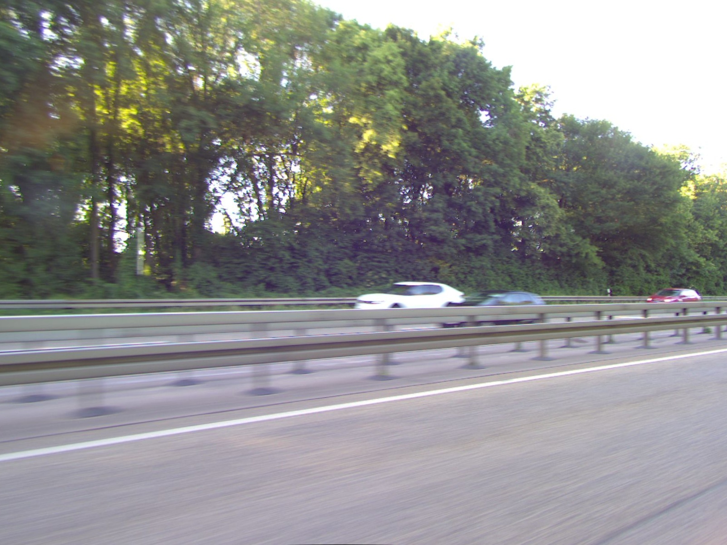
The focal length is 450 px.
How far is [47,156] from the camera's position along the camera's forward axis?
1828cm

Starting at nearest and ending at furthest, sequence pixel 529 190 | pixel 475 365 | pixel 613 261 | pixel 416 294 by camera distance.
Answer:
pixel 475 365 → pixel 416 294 → pixel 529 190 → pixel 613 261

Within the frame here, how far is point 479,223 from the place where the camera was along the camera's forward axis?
33024 millimetres

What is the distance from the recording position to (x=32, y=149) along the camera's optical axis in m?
16.8

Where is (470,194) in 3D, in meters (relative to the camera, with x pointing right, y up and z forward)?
(7.39, 5.15, 31.22)

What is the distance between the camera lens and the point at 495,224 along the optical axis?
35.1 metres

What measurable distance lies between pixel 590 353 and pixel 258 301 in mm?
15246

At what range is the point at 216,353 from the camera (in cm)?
539

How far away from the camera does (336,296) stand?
23.4 meters

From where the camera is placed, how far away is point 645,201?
41.1 metres

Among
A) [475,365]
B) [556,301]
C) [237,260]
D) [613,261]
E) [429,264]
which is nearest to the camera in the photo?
[475,365]

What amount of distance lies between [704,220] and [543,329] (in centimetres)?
5442

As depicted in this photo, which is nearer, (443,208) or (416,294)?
(416,294)

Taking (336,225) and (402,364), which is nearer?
(402,364)

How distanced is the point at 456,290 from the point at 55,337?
15591 mm

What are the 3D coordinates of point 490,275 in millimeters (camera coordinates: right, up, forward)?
(9314, -228, 33176)

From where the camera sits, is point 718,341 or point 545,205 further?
point 545,205

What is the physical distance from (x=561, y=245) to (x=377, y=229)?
14.8 meters

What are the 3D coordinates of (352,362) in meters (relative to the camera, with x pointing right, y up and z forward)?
(-0.23, -1.80, 9.30)

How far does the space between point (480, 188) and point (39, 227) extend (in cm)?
2486

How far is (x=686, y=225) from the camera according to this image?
1959 inches

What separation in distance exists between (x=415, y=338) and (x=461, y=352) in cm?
336

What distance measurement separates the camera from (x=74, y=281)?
2032 centimetres
